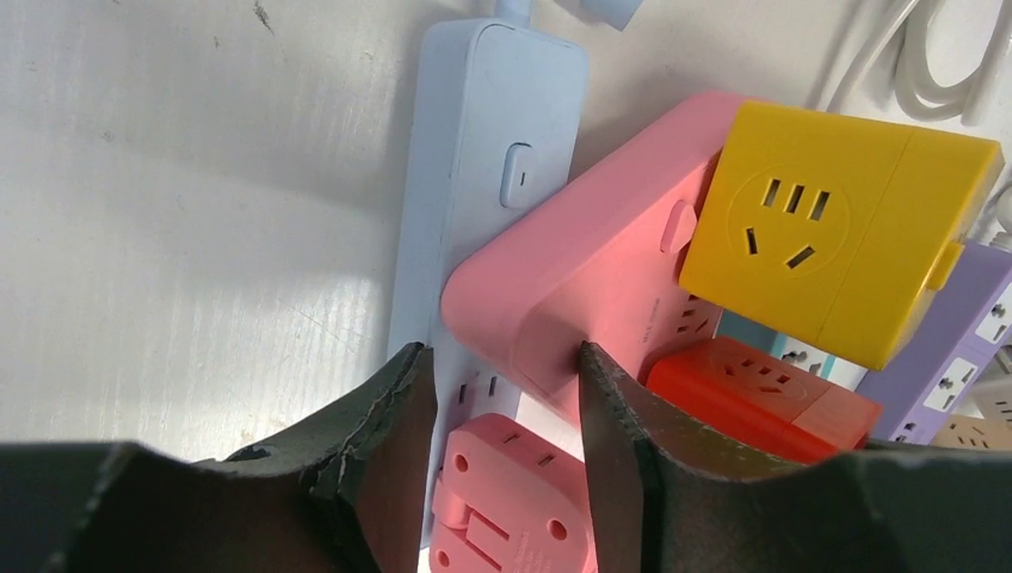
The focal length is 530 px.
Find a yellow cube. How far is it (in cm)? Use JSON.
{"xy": [835, 239], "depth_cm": 13.4}
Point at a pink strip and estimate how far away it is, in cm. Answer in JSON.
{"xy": [585, 275], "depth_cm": 14.0}
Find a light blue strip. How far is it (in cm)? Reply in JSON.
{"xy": [477, 179], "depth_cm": 14.7}
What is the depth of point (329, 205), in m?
0.17
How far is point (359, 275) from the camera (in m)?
0.18
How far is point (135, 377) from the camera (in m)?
0.17
